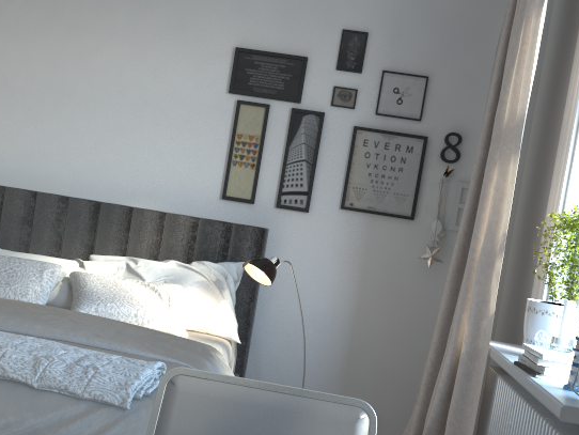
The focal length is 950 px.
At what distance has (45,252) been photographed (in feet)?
15.4

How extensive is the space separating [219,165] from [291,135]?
1.28 ft

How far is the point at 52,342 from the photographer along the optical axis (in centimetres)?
296

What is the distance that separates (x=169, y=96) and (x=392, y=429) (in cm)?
202

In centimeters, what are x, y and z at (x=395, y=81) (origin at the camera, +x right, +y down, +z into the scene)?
(52, -67, 475)

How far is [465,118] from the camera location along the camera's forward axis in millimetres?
4735

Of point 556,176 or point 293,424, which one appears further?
point 556,176

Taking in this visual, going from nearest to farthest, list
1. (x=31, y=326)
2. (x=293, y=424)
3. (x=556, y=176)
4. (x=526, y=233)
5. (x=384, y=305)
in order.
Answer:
(x=293, y=424)
(x=31, y=326)
(x=556, y=176)
(x=526, y=233)
(x=384, y=305)

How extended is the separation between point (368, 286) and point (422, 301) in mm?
277

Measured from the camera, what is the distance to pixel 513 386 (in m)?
3.40

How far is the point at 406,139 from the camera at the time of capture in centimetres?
474

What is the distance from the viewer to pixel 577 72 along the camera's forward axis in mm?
3804

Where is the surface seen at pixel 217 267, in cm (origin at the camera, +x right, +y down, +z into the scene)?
(-35, 24, 451)

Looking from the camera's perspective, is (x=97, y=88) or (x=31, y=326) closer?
(x=31, y=326)

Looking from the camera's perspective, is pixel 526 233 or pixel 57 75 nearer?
pixel 526 233

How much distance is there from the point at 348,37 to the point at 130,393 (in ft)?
8.68

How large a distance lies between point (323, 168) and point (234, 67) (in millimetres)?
672

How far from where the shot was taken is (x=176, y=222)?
4647 mm

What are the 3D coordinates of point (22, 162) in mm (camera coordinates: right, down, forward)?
(-1386, -284, 4865)

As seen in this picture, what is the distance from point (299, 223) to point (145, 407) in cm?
223

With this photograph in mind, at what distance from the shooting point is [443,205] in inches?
186

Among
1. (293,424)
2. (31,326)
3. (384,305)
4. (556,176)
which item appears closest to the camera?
(293,424)

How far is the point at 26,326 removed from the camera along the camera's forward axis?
11.1ft
